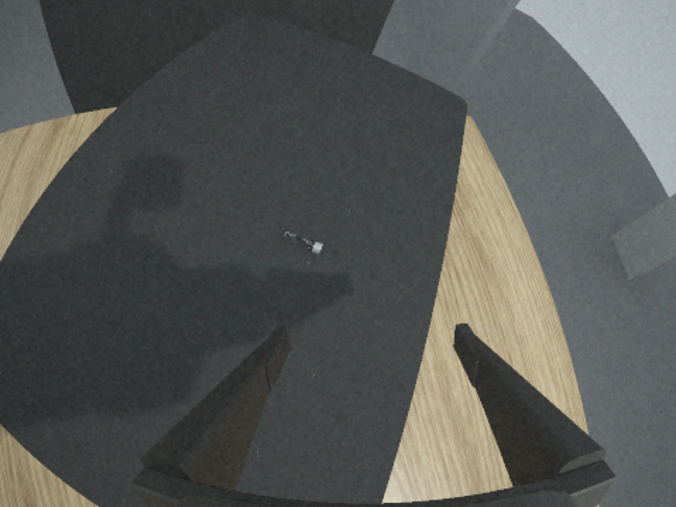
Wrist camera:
What is the distance between the camera and the bolt near 304,242, in meters? -> 0.203 m.
How much more distant from the viewpoint is the surface at 541,174 than the surface at 570,276, in meters? -> 0.271 m.
Guess how far the surface at 361,257 is from the lens. Answer in meters. -> 0.214 m.
What's the spatial distance between the surface at 570,276 and the bolt near 304,242, in meters? -> 1.567 m.
What's the range from the camera to the surface at 443,153, in meters? -> 0.279 m.
